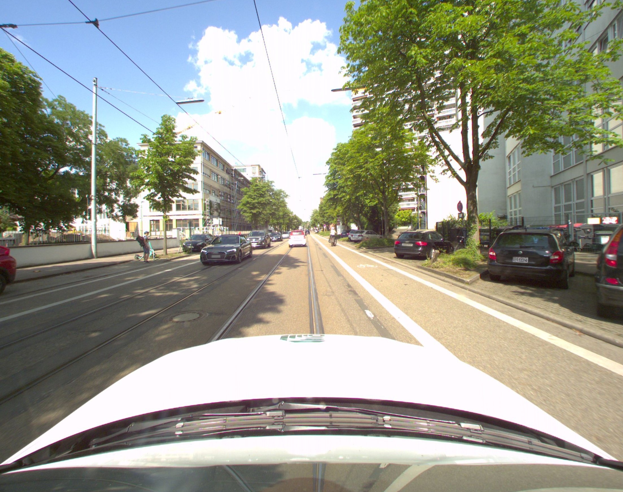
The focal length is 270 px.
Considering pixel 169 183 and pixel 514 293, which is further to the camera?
pixel 169 183

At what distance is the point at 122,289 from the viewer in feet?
25.0

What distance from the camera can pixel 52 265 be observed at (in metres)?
13.0

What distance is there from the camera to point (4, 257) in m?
7.30

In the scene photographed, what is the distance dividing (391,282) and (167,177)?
46.1 feet

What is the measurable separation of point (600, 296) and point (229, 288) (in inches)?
287

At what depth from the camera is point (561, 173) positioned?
19271mm

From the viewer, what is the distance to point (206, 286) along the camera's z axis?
793 centimetres

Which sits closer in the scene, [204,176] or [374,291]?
[374,291]

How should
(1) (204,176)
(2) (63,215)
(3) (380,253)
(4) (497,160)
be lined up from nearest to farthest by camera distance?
(3) (380,253), (2) (63,215), (4) (497,160), (1) (204,176)

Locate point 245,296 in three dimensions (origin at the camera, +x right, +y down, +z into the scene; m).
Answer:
(-1.60, 1.17, 6.53)

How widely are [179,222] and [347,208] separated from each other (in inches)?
1554

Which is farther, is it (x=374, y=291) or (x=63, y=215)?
(x=63, y=215)

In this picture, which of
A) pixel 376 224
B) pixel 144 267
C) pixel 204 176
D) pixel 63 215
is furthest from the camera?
pixel 204 176

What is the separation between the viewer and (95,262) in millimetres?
14650

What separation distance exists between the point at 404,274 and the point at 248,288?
527 cm

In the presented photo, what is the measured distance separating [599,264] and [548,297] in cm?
205

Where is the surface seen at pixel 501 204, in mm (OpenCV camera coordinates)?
(19012, -4144, 28296)

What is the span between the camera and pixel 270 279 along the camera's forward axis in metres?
8.57

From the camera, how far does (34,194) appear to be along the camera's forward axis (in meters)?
20.0

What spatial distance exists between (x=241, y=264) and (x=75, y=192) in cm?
2006

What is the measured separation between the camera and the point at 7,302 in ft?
21.7

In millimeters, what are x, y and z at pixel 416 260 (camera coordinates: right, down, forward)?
(4843, 656, 13073)
